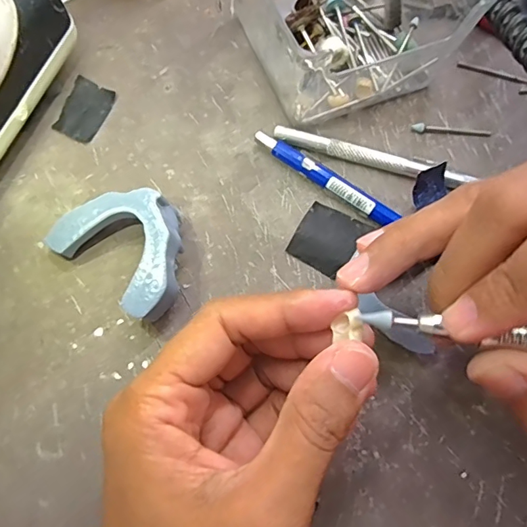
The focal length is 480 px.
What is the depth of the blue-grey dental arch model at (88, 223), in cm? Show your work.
Opposite edges: (64, 214), (172, 305)
Real size ≈ 6.3 cm
Size in pixels = √((172 − 64)² + (305 − 214)²) = 141 px
Distance = focal length × real size / size in pixels = 480 × 6.3 / 141 = 21.4 cm
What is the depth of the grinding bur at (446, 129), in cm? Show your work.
Opposite edges: (410, 127), (490, 132)
Real size ≈ 4.2 cm
Size in pixels = √((490 − 410)² + (132 − 127)²) = 80 px
Distance = focal length × real size / size in pixels = 480 × 4.2 / 80 = 25.2 cm
